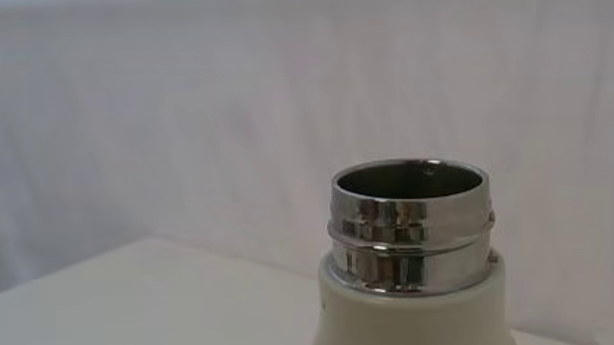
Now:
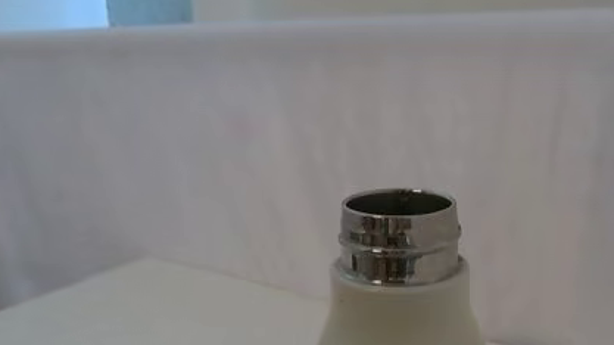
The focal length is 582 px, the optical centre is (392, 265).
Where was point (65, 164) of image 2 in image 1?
[58, 138]
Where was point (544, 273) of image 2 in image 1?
[577, 255]
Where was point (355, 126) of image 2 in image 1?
[364, 90]
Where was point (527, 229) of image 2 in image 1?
[559, 205]
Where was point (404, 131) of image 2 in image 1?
[419, 96]
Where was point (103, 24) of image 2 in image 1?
out of view
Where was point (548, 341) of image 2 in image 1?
[580, 329]
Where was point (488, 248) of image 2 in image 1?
[513, 227]
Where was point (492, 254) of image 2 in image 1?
[518, 233]
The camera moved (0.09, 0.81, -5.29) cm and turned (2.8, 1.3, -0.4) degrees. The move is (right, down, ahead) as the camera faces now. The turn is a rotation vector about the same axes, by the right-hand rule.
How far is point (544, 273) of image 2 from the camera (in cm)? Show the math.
In image 1: (577, 255)
Lens distortion: small
With the camera's turn undone = (577, 255) rotated by (-2.8, -1.3, 0.4) degrees = (563, 285)
Parallax in x = 563 - 544 = 19 px
Pixels from centre = 563 - 392 = 171 px
Depth = (focal length × move right - pixels from centre × move ahead) / parallax = (582 × 0.09 - 171 × (-5.29)) / 19 = (52.38 - (-904.59)) / 19 = 956.97 / 19 = 50.4 cm
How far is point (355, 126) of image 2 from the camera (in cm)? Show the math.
In image 1: (364, 90)
Lens distortion: small
With the camera's turn undone = (364, 90) rotated by (-2.8, -1.3, 0.4) degrees = (352, 120)
Parallax in y = 120 - 126 = -6 px, too small to triangulate
Estimated depth ≈ 56.2 cm
